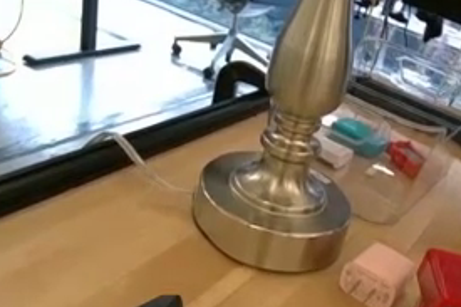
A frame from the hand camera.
Scanning this image left to right, as in English, would you reach the pink charger before or after the centre?
A. before B. after

B

Swinging the camera to the left, is the pink charger lost from view later or earlier than the middle of the current shot?
A. later B. earlier

B

